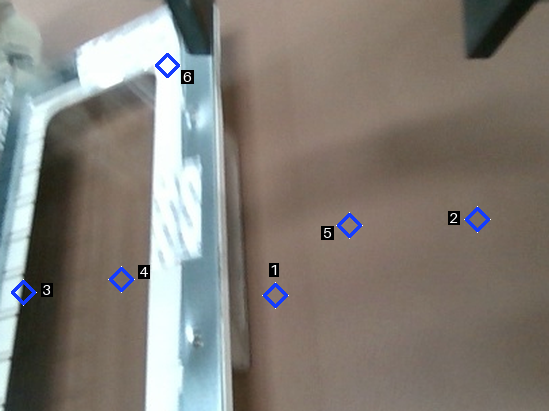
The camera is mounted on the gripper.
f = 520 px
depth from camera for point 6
Around 31.1 centimetres
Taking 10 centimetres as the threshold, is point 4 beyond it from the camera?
Yes
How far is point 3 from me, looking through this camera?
Around 34.8 centimetres
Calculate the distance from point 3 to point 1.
Around 19.1 centimetres
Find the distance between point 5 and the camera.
Around 25.1 centimetres
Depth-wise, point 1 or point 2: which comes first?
Point 2
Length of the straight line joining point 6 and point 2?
Around 19.6 centimetres
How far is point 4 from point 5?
Around 14.5 centimetres
